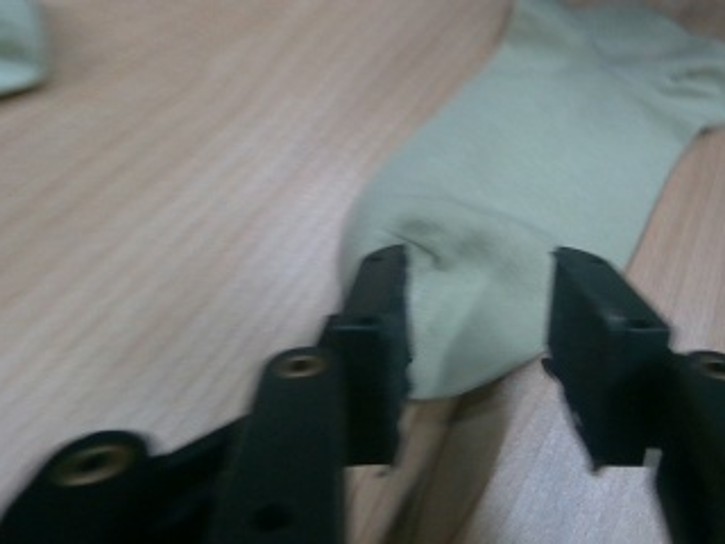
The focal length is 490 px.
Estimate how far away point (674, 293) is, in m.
0.142
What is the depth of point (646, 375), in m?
0.073
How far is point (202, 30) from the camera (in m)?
0.174
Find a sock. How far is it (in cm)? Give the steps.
Location: (526, 175)
Endpoints: (438, 113), (624, 262)
Size in pixels = sqrt((624 - 438)^2 + (262 - 113)^2) = 238 px
Physical size: about 7.7 cm
Depth = focal length * physical size / size in pixels = 490 * 7.7 / 238 = 15.9 cm
